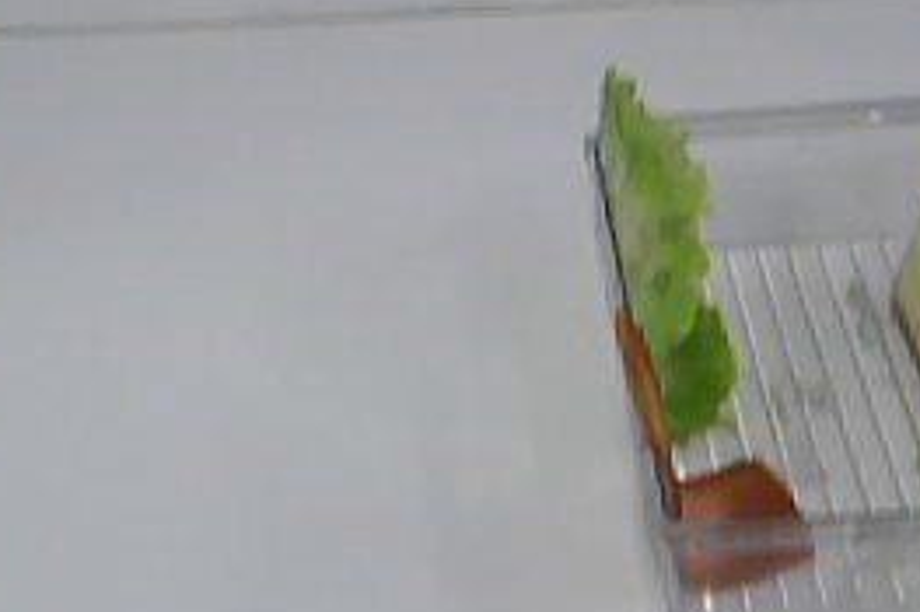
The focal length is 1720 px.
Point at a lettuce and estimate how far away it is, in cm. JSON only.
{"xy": [659, 194], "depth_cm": 50.9}
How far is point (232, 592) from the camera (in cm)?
50.8
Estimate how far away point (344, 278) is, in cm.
61.1
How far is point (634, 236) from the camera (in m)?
0.524
